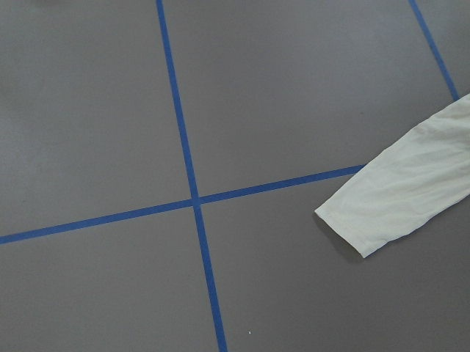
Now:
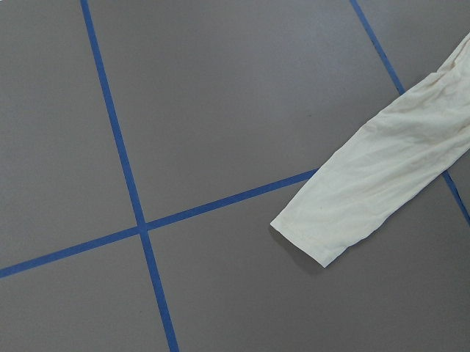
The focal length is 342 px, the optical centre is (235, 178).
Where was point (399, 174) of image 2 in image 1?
[447, 177]
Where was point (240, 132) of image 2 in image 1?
[294, 122]
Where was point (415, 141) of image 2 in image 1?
[465, 148]
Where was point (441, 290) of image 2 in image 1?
out of view
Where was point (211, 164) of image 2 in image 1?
[263, 150]
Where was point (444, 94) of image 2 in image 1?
out of view
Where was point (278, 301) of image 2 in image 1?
[316, 284]
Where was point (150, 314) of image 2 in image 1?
[196, 279]
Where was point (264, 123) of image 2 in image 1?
[317, 116]
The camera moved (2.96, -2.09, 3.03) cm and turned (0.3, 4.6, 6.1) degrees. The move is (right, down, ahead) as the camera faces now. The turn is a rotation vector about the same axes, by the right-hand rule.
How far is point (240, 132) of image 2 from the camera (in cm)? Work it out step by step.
In image 1: (294, 122)
Lens distortion: small
Without the rotation = (294, 122) rotated by (-0.3, -4.6, -6.1) degrees = (260, 120)
Disparity in x = 260 - 240 = 20 px
Pixels from centre = 260 - 235 = 25 px
Depth = (focal length × move right - pixels from centre × move ahead) / disparity = (342 × 2.96 - 25 × 3.03) / 20 = (1012.32 - 75.75) / 20 = 936.57 / 20 = 46.8 cm
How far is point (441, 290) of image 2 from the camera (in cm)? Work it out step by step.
In image 1: out of view, so can't triangulate
Depth ≈ 41.6 cm
